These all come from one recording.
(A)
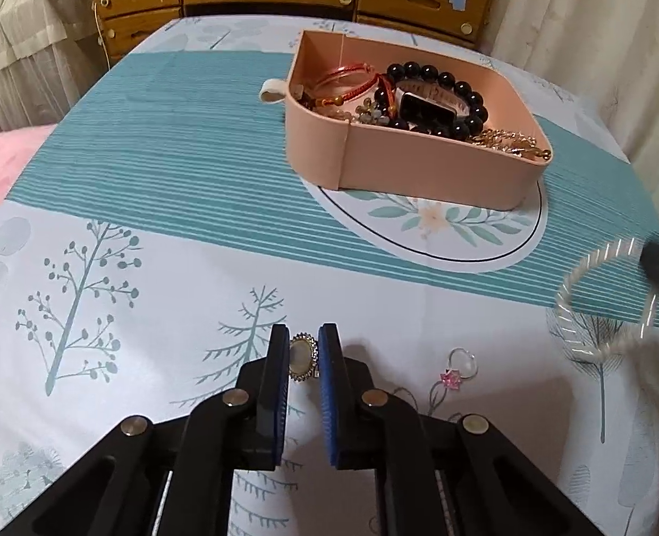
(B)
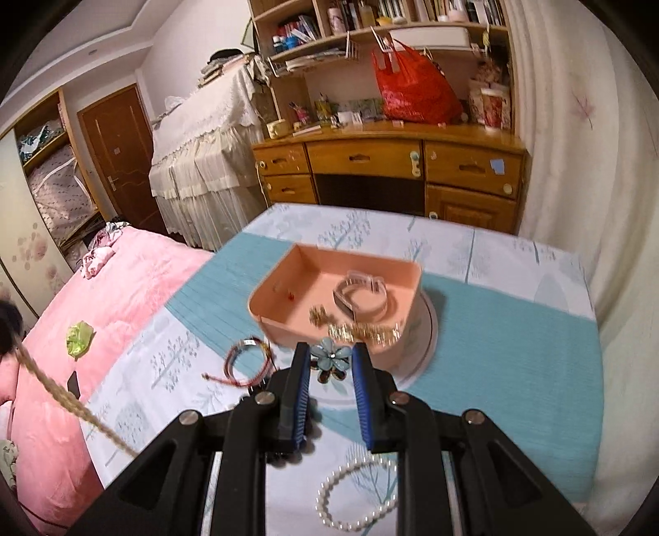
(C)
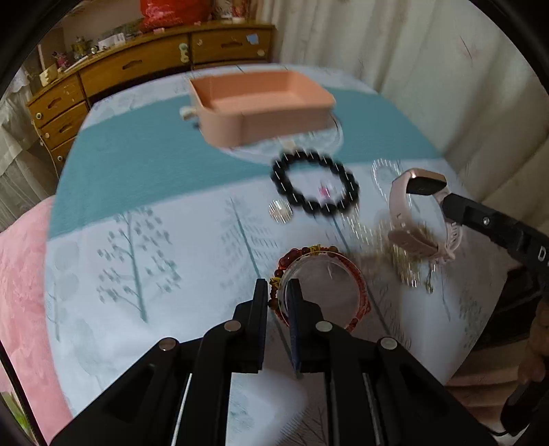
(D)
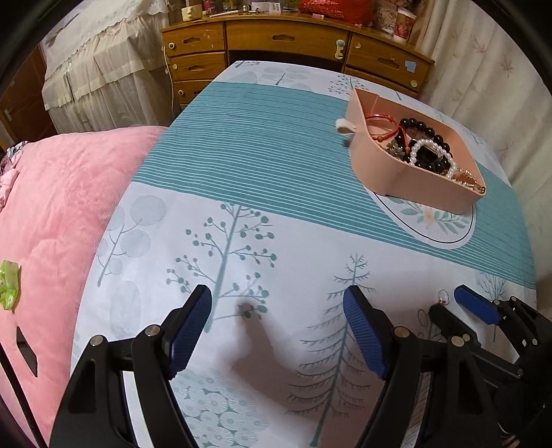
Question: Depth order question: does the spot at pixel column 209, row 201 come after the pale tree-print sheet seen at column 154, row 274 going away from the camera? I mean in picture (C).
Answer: Yes.

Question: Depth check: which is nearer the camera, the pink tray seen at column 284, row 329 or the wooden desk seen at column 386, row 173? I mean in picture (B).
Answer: Going with the pink tray.

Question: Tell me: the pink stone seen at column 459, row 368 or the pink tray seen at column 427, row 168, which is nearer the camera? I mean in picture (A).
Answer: It looks like the pink stone is nearer.

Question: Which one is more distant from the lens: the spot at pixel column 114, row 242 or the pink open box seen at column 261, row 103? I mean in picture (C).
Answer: The more distant is the pink open box seen at column 261, row 103.

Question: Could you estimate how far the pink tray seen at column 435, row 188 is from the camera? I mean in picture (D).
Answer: It's roughly 0.164 m from the lens.

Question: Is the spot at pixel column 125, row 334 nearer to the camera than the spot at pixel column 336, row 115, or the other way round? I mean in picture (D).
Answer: The spot at pixel column 125, row 334 is in front.

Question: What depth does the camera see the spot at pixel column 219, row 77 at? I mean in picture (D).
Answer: Around 0.299 m.

